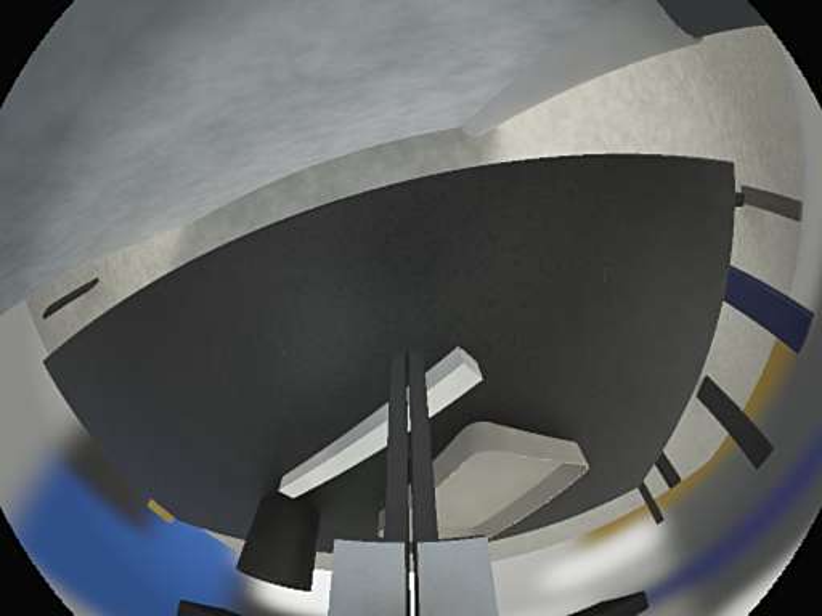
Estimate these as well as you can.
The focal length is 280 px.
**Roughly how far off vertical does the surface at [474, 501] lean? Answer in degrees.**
Approx. 90 degrees.

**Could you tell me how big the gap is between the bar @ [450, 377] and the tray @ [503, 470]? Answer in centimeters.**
Approx. 5.4 centimeters.

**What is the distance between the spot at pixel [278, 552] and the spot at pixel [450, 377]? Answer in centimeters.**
Approx. 32.4 centimeters.

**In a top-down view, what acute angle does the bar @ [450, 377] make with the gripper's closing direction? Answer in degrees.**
Approx. 46 degrees.

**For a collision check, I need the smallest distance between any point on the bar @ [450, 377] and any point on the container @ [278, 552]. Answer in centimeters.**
Approx. 5.2 centimeters.

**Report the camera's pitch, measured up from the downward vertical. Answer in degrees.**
Approx. 25 degrees.

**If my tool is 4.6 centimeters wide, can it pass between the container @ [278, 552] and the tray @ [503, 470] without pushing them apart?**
Yes.

